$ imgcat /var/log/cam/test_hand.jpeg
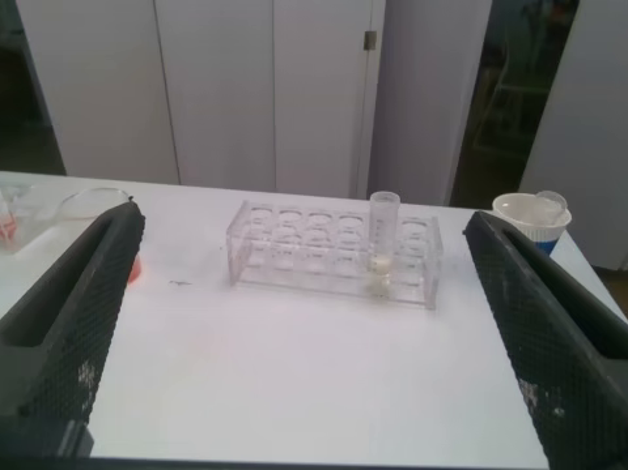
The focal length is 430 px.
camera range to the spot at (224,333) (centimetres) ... 44.1
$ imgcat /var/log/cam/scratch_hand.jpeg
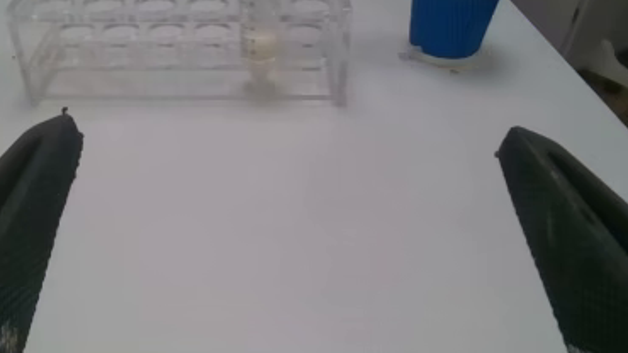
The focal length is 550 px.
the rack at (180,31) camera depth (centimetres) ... 38.1
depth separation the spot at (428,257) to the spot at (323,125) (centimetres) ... 8.8
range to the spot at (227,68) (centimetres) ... 41.1
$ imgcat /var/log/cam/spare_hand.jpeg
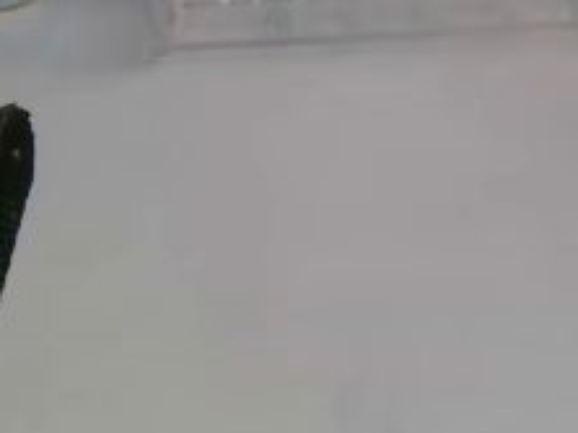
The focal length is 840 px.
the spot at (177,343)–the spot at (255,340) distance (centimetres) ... 2.6
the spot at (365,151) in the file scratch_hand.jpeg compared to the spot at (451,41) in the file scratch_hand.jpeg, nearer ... spot at (365,151) in the file scratch_hand.jpeg
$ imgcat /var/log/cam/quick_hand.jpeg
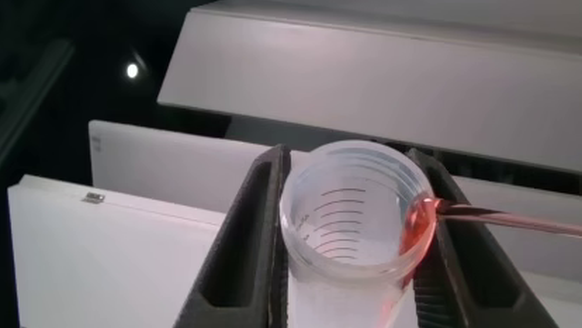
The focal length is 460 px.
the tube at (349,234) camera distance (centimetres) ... 12.5
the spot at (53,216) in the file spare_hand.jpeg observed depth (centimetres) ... 33.2
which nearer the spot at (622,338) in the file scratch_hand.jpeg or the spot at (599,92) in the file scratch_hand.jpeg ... spot at (622,338) in the file scratch_hand.jpeg
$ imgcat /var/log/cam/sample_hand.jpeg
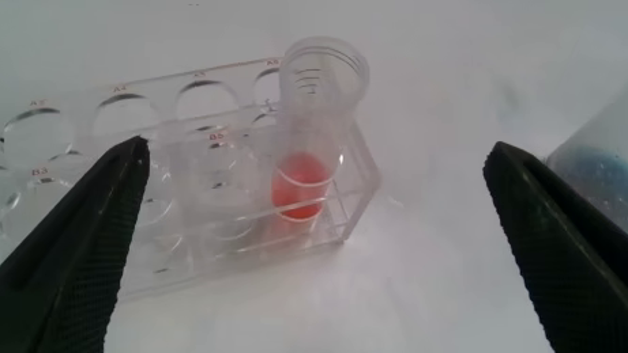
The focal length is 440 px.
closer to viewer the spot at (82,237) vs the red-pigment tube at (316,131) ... spot at (82,237)
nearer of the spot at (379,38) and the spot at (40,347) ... spot at (40,347)
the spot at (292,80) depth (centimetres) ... 15.2
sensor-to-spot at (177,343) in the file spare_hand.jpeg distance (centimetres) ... 28.4
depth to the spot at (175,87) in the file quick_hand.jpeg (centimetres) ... 170.6
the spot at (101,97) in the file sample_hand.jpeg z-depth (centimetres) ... 19.0
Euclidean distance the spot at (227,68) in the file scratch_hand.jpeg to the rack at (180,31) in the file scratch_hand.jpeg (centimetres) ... 4.7
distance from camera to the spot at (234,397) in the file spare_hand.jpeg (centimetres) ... 26.7
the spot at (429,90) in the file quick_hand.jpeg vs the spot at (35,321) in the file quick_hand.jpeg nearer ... spot at (35,321) in the file quick_hand.jpeg
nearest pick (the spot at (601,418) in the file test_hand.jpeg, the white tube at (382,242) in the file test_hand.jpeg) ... spot at (601,418) in the file test_hand.jpeg
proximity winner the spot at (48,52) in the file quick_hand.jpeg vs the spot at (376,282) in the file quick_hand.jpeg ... spot at (376,282) in the file quick_hand.jpeg
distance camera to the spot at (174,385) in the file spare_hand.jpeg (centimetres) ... 27.2
